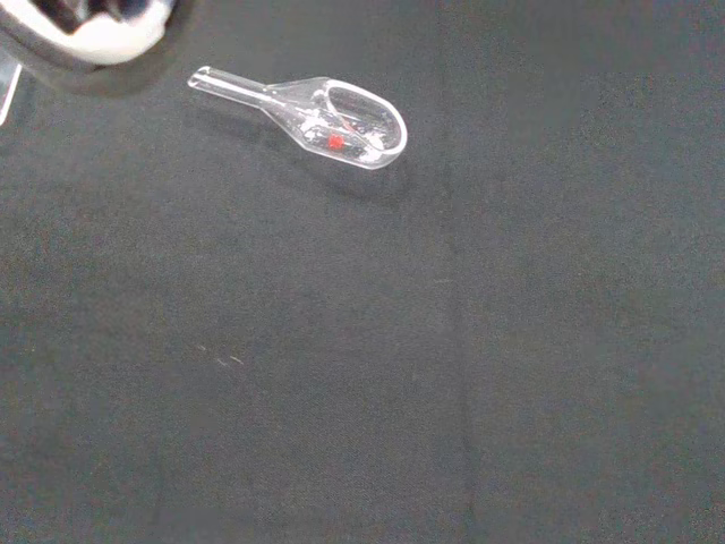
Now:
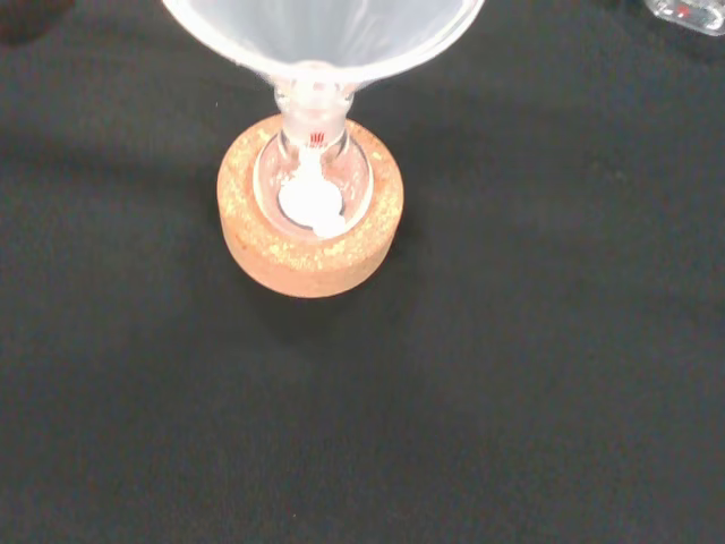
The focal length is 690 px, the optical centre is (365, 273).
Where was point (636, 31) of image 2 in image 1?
[277, 168]
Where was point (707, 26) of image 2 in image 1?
[363, 158]
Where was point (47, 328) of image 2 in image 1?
out of view
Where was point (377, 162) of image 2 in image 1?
out of view
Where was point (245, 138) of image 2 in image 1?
out of view
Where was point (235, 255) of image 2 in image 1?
out of view
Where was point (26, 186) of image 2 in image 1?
out of view
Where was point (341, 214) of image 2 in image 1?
out of view
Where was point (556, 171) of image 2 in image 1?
[153, 358]
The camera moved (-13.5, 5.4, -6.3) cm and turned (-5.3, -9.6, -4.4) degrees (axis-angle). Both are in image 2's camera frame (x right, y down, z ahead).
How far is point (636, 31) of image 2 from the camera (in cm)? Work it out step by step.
Same point in image 1: (277, 168)
Lens distortion: small
With the camera's turn undone = (277, 168) rotated by (5.3, 9.6, 4.4) degrees = (403, 100)
Parallax in x = 403 − 636 = -233 px
Pixels from centre = 403 − 365 = 38 px
Depth = (focal length × move right − pixels from centre × move ahead) ÷ parallax = (690 × (-13.5) − 38 × (-6.3)) ÷ (-233) = (-9315 − (-239.4)) ÷ (-233) = -9075.6 ÷ (-233) = 39.0 cm
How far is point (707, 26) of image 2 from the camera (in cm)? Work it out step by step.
Same point in image 1: (363, 158)
Lens distortion: small
With the camera's turn undone = (363, 158) rotated by (5.3, 9.6, 4.4) degrees = (493, 94)
Parallax in x = 493 − 707 = -214 px
Pixels from centre = 493 − 365 = 128 px
Depth = (focal length × move right − pixels from centre × move ahead) ÷ parallax = (690 × (-13.5) − 128 × (-6.3)) ÷ (-214) = (-9315 − (-806.4)) ÷ (-214) = -8508.6 ÷ (-214) = 39.8 cm
